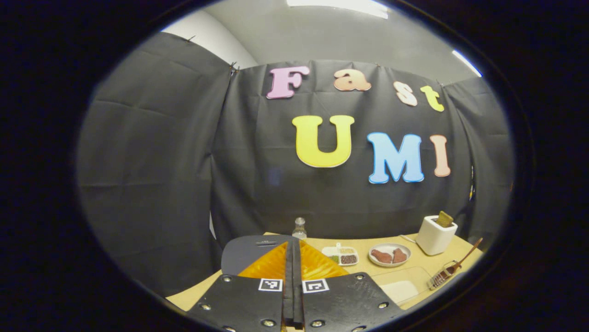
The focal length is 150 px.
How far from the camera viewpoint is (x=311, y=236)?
2.515 ft

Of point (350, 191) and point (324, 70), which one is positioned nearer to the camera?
point (350, 191)

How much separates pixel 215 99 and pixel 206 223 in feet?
3.20

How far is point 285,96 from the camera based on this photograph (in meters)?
0.85

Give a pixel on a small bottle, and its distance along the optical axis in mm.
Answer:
(299, 228), 574 mm

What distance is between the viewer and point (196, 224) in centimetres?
67.9

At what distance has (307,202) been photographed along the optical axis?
779mm

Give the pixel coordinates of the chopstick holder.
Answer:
(436,236)

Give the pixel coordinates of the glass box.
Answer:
[401, 289]

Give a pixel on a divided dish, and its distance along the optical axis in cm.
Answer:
[341,255], 51.5 cm

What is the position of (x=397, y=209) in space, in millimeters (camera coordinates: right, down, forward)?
(597, 273, 668)

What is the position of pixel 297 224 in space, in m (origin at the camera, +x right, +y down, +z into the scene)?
(0.011, 0.273, 0.580)

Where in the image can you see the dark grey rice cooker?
(251, 249)

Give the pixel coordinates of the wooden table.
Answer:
[414, 265]

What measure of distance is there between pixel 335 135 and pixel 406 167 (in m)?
0.47

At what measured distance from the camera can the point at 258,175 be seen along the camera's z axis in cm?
82.5

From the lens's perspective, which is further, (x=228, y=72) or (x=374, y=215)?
(x=228, y=72)

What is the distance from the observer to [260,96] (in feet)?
2.92

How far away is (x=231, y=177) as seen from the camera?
2.768 ft

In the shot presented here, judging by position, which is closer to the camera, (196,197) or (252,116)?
(196,197)

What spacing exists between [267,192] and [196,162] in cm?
48.4

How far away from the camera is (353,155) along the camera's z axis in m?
0.75

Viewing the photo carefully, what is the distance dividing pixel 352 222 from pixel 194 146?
1049 mm
